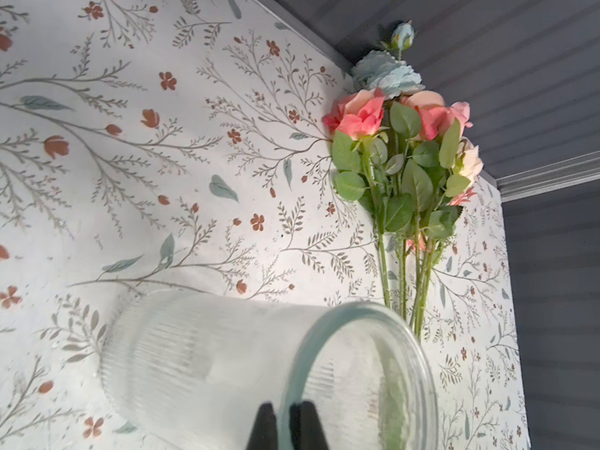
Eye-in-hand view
checking depth order, the point at (583, 433) or the point at (314, 328) nearer the camera? -> the point at (314, 328)
How far is the point at (203, 188) from where the picture was taken? -> 31 centimetres
how far away is the point at (358, 58) from the point at (35, 271) -> 48 centimetres
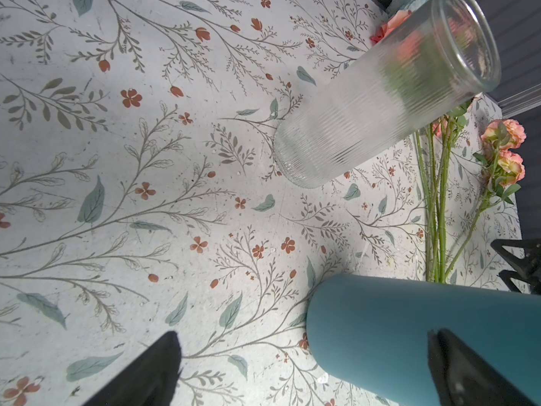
checking depth order, the point at (277, 241) or the point at (529, 370) nearer the camera? -> the point at (529, 370)
How far is the point at (186, 15) from where the picture was taken? -> 28 centimetres
how far away is the point at (514, 25) from the point at (35, 390) -> 86 centimetres
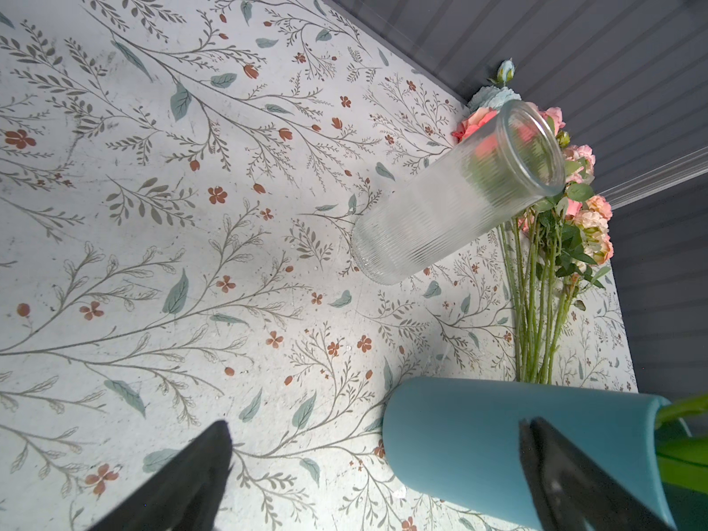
checking depth order, the point at (450, 75) or the point at (244, 219) nearer the camera? -> the point at (244, 219)
How far is the point at (413, 321) from where the picture was taken? -> 35 centimetres
how far away is the point at (244, 219) from the point at (413, 321) -> 21 centimetres
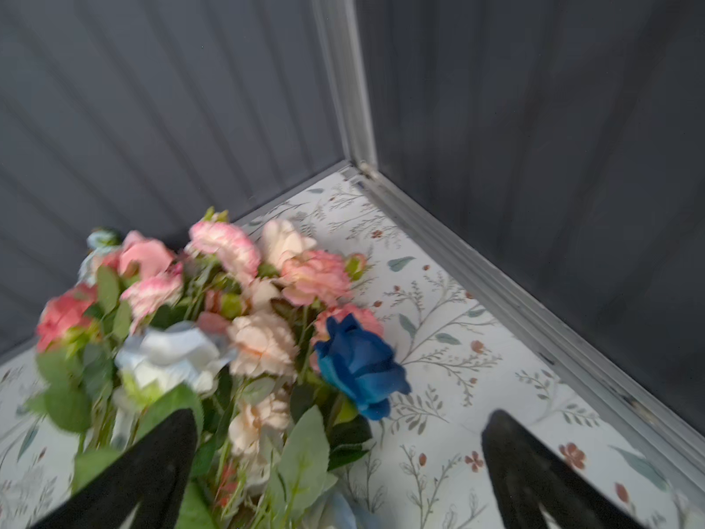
checking depth order, the point at (625, 102) or the point at (451, 493) nearer the camera? -> the point at (625, 102)
How far is the point at (84, 58) from where the picture was taken? -> 29 centimetres
how far away is the point at (625, 102) from the point at (375, 253) -> 25 centimetres
